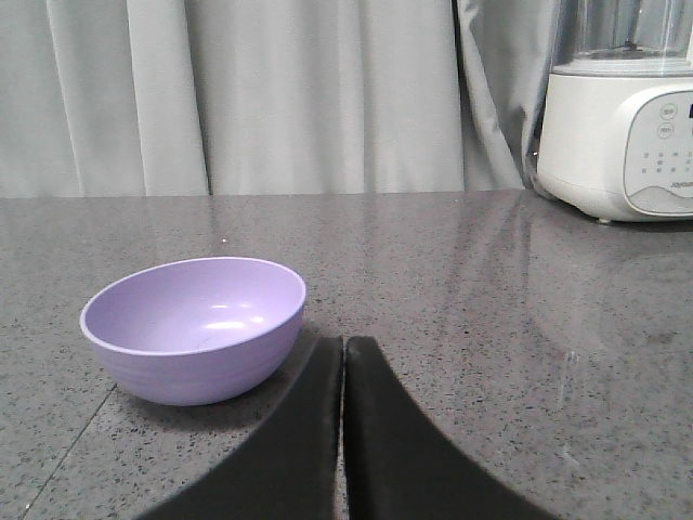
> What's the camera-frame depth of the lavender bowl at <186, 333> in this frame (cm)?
37.9 cm, roughly.
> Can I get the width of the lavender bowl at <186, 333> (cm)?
About 11.4 cm across.
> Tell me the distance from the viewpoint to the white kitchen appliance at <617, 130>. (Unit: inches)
Looks like 22.4 in.
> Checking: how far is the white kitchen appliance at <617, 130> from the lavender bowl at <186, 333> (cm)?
Close to 47.7 cm.
